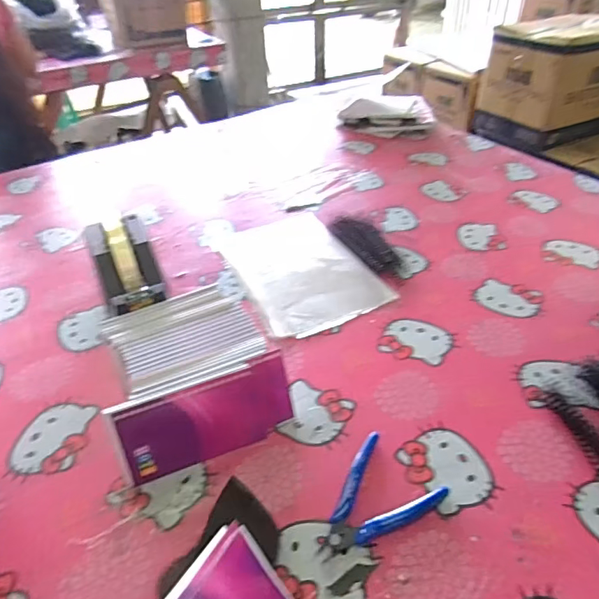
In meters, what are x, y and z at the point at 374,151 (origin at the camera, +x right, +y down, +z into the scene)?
(0.162, -0.321, 1.026)

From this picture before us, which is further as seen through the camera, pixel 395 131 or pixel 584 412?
pixel 395 131

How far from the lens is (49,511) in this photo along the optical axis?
0.441 m

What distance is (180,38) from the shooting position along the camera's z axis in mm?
1887

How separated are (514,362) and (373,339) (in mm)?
163

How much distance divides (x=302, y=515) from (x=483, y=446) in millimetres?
186

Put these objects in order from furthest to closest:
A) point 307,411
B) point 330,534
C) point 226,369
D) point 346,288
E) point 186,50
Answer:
1. point 186,50
2. point 346,288
3. point 307,411
4. point 226,369
5. point 330,534

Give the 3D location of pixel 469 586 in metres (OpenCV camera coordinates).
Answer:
(0.131, 0.220, 0.382)

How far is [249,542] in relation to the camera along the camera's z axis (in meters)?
0.377

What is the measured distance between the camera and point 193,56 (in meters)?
1.895

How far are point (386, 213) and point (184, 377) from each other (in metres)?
0.495

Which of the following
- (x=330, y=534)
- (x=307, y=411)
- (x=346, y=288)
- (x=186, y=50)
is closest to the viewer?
(x=330, y=534)

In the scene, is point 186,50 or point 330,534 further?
point 186,50

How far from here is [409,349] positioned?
570mm

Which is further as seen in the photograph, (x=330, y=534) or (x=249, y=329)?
(x=249, y=329)

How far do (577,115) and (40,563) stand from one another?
190.1 cm

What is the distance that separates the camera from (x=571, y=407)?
483mm

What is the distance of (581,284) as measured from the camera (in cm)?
65.4

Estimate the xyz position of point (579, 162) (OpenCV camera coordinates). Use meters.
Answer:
(0.998, -0.489, 1.685)

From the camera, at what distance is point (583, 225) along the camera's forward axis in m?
0.769

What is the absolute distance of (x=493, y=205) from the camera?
831 millimetres

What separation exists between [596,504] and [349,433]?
221mm

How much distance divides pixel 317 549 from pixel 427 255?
45.2 cm
